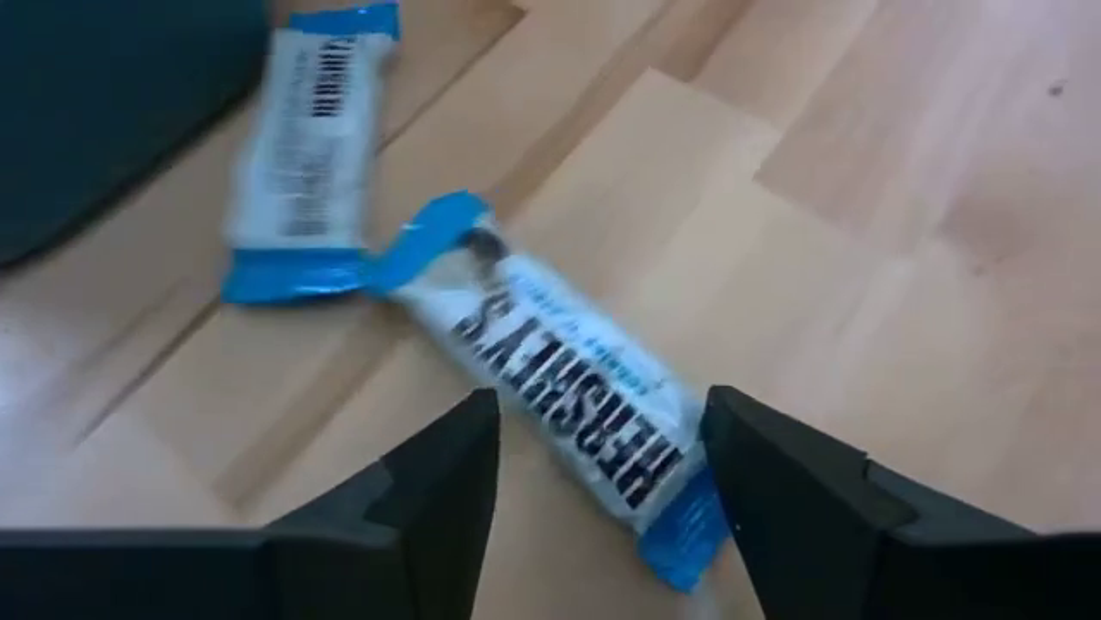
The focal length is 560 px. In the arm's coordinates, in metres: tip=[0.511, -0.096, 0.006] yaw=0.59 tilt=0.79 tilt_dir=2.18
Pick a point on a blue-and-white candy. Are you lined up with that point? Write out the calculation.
Blue-and-white candy: pixel (568, 405)
Going straight down, the gripper lands at: (606, 412)
Offset right in the image: about -0.007 m
Offset up in the image: about 0.000 m
Image right, in the arm's axes = (cos(yaw), sin(yaw)) = (cos(0.59), sin(0.59)) = (0.831, 0.556)
Image up, in the arm's axes = (-sin(yaw), cos(yaw)) = (-0.556, 0.831)
Move = offset right * image right + offset up * image up = -0.007 * (0.831, 0.556) + 0.000 * (-0.556, 0.831) = (-0.006, -0.004) m
Target = tip + move = (0.511, -0.096) + (-0.006, -0.004) = (0.505, -0.100) m
Distance to move = sqrt((-0.006)^2 + (-0.004)^2) = 0.007 m
Lined up (within 0.02 m)? 0.007 < 0.02, so yes
